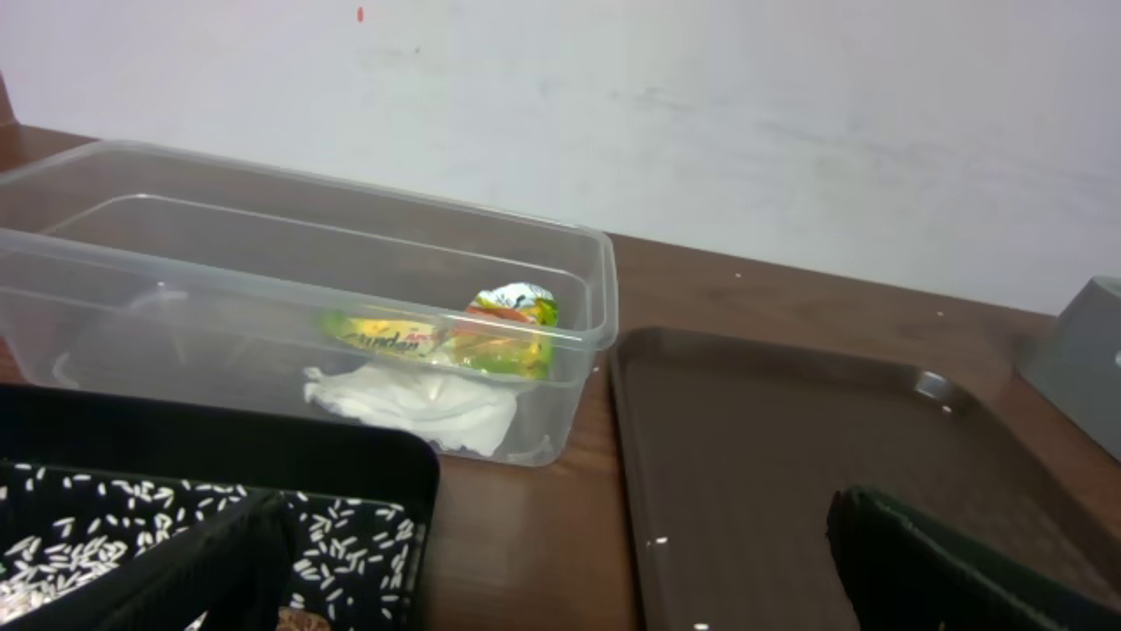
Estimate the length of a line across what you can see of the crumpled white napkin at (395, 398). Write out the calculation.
Real size ≈ 10.5 cm
Opposite edges: (306, 376), (508, 427)
Size in the image = √((508 - 306)² + (427 - 376)²) = 208 px
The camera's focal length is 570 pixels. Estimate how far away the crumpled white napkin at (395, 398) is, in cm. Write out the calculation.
Distance = focal length · real size / size in the image = 570 · 10.5 / 208 = 28.8 cm
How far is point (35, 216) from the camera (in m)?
0.298
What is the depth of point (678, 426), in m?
0.369
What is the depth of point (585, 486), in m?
0.316
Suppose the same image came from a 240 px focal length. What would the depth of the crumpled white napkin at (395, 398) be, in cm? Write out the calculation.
Distance = focal length · real size / size in the image = 240 · 10.5 / 208 = 12.1 cm
